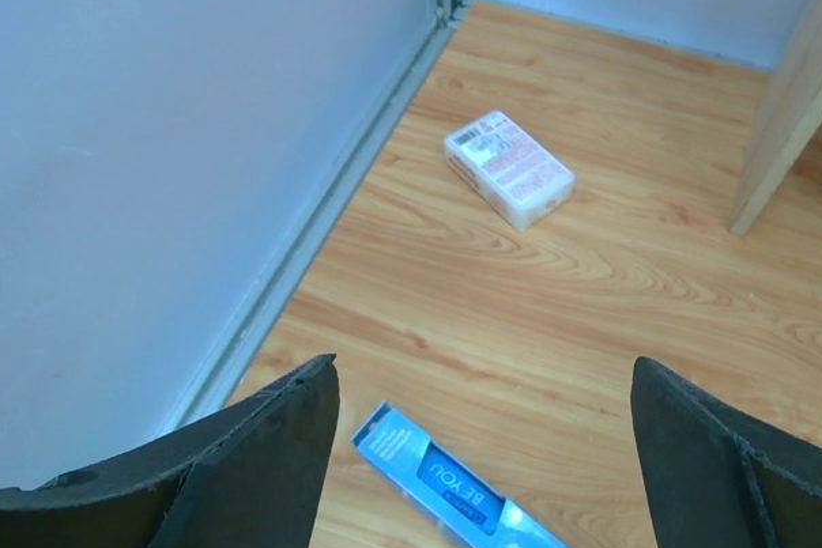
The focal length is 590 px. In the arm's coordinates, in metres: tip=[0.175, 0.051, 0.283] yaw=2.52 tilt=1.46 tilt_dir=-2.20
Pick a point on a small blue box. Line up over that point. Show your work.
Small blue box: pixel (472, 513)
Going straight down, the gripper lands at: (470, 544)
Offset right in the image ≈ 0.001 m
Offset up in the image ≈ 0.019 m
Image right, in the arm's axes = (cos(yaw), sin(yaw)) = (cos(2.52), sin(2.52)) = (-0.813, 0.582)
Image up, in the arm's axes = (-sin(yaw), cos(yaw)) = (-0.582, -0.813)
Move = offset right × image right + offset up × image up = 0.001 × (-0.813, 0.582) + 0.019 × (-0.582, -0.813) = (-0.012, -0.015) m
Target = tip + move = (0.175, 0.051) + (-0.012, -0.015) = (0.163, 0.036) m
Distance to move = √((-0.012)² + (-0.015)²) = 0.019 m
Lined up already (within 0.02 m)? 0.019 < 0.02, so yes
